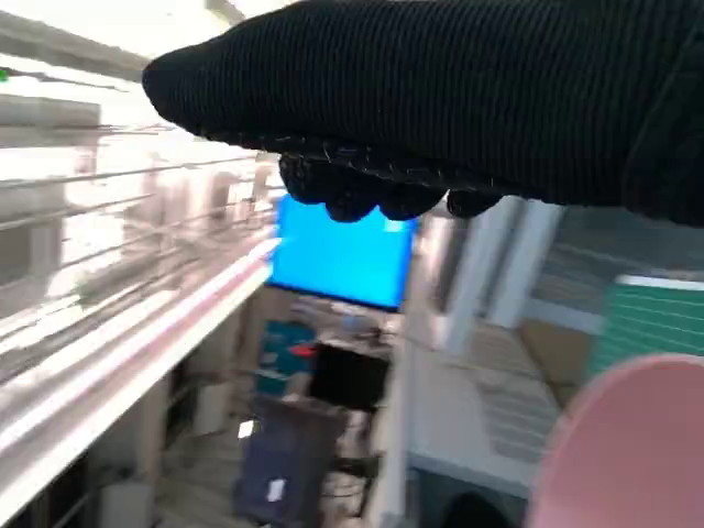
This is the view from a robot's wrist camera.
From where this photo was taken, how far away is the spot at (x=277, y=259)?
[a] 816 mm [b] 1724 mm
[a]
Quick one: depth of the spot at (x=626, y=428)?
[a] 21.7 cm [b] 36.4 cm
[a]
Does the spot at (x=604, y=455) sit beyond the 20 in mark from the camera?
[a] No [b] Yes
[a]
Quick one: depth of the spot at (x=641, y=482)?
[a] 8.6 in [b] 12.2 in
[a]
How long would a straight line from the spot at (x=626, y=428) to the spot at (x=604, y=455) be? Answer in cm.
2.0 cm.
